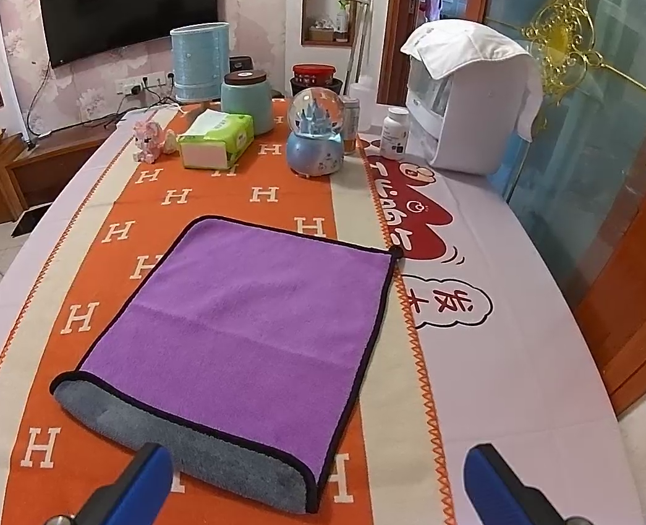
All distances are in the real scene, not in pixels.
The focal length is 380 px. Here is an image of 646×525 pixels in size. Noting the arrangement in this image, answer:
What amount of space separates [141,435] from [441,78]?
65.5 cm

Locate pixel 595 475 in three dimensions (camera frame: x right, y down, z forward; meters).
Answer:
(0.304, 0.213, 0.285)

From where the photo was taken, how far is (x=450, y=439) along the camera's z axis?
322mm

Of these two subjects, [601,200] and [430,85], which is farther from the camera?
[430,85]

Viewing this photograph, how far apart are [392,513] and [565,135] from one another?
690 mm

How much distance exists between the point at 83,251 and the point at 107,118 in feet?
6.914

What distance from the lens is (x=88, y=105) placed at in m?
2.016

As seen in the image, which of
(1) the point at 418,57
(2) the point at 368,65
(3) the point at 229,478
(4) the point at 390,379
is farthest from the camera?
(2) the point at 368,65

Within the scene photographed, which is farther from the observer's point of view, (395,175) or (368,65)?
(368,65)

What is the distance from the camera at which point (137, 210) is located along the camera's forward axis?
58.2 centimetres

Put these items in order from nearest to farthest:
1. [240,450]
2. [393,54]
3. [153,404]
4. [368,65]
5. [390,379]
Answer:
[240,450], [153,404], [390,379], [393,54], [368,65]

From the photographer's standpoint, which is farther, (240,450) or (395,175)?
(395,175)

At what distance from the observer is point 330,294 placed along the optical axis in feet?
1.466

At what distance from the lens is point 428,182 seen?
2.259 feet

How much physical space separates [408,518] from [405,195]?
1.676 feet

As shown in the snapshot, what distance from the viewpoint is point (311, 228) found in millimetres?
551

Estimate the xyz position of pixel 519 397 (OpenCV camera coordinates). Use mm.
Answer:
(220, 140, 359)

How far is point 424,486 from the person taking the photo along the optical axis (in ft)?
0.933

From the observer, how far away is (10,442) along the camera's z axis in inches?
10.74

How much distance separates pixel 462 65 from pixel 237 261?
0.478 metres

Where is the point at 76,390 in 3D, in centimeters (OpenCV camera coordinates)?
(-25.5, 11.9, 31.3)

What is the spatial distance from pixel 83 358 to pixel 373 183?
52.9cm

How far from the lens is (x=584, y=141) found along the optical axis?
20.68 inches
